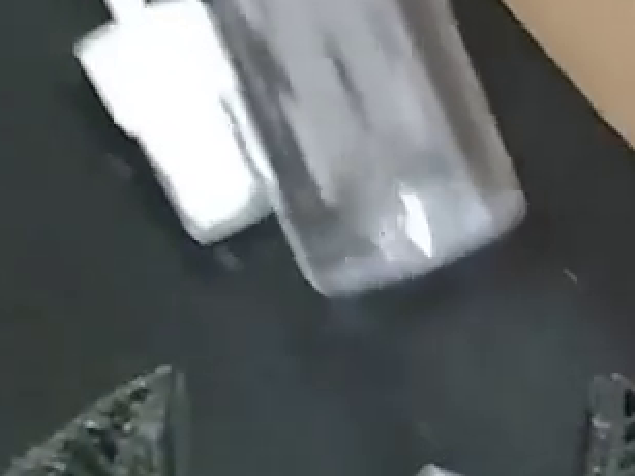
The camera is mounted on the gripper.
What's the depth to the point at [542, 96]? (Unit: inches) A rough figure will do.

Looks like 8 inches.

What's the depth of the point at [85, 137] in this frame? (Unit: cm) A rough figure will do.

Its depth is about 18 centimetres.

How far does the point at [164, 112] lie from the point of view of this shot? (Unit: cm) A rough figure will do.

Maybe 17 centimetres.

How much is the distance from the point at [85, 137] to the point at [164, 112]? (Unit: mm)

Around 21 millimetres, point to point.

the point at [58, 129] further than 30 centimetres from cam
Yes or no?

no

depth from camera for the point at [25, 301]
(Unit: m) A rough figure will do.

0.19 metres from the camera.

